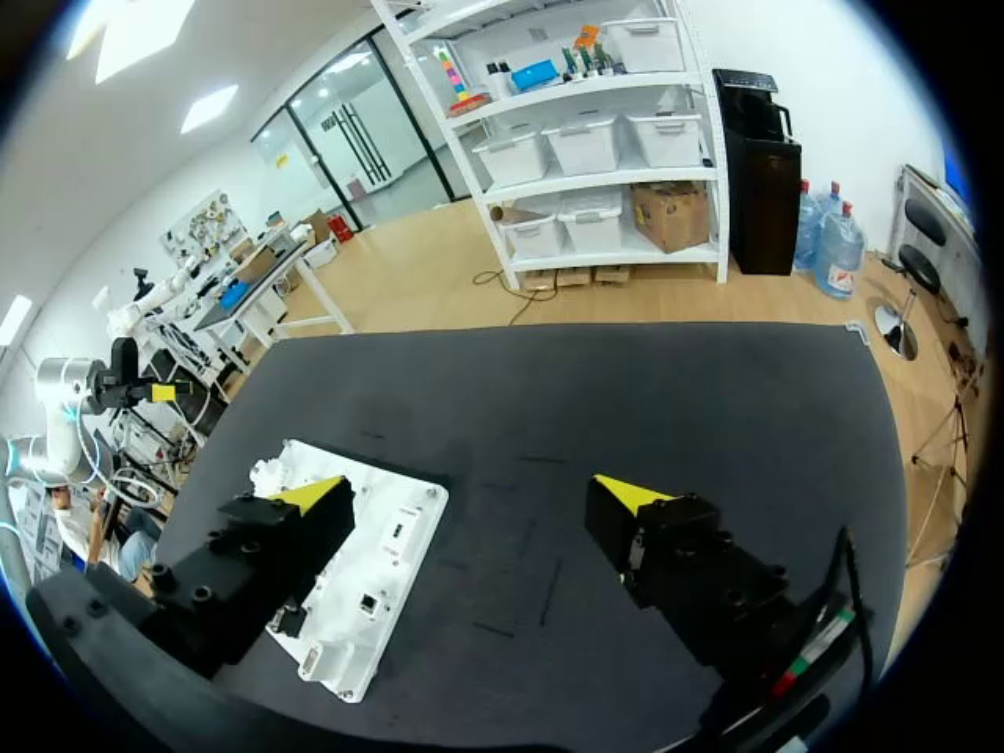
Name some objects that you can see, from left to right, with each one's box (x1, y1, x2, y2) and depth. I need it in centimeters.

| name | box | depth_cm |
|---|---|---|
| cardboard box | [235, 248, 278, 284] | 158.1 |
| white plastic panel | [251, 441, 449, 703] | 23.9 |
| cardboard box | [301, 210, 331, 245] | 326.7 |
| white storage bin | [472, 124, 547, 187] | 120.6 |
| white metal shelf | [483, 152, 718, 202] | 105.0 |
| white storage bin | [499, 196, 566, 259] | 148.6 |
| white metal shelf | [511, 226, 718, 273] | 133.8 |
| white storage bin | [541, 110, 620, 176] | 103.6 |
| white storage bin | [557, 188, 623, 253] | 131.4 |
| cardboard box | [557, 267, 591, 287] | 153.4 |
| cardboard box | [595, 265, 631, 286] | 143.2 |
| white storage bin | [626, 111, 701, 168] | 87.8 |
| cardboard box | [632, 182, 709, 253] | 111.4 |

